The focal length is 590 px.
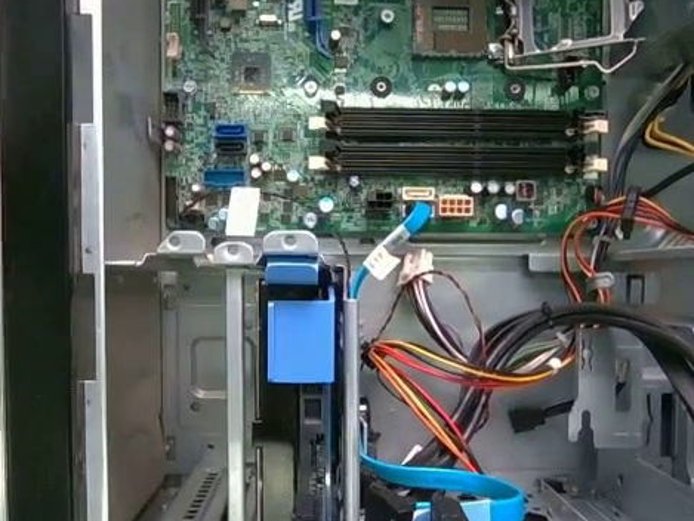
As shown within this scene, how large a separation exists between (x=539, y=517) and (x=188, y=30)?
32.2cm

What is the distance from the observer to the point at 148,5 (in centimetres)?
30.5

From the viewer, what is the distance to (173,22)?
32.5 cm

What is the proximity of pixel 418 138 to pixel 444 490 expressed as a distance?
18.6cm

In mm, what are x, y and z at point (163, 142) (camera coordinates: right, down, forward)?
(-100, -64, 321)

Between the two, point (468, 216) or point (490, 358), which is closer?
point (490, 358)

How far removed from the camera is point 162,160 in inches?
12.75

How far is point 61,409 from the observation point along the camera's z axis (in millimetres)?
165

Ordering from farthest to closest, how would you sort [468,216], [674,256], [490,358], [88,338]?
[468,216] → [490,358] → [674,256] → [88,338]

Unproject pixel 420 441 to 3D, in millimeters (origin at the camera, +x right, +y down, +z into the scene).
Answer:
(44, 107, 339)

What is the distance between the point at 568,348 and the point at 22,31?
265 millimetres

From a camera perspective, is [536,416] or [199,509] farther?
[536,416]

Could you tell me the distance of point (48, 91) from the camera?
6.58 inches

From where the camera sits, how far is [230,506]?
0.605 feet

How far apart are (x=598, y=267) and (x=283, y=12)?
8.69 inches

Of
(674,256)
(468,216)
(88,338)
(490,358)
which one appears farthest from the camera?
(468,216)

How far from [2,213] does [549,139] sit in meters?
0.272

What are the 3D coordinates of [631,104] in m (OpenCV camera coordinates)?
(0.165, -0.090, 0.345)

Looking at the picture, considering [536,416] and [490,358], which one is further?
[536,416]

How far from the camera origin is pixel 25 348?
6.48 inches

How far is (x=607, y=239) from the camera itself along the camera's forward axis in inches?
12.44

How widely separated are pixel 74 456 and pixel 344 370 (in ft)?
0.282

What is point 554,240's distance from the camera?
0.342m
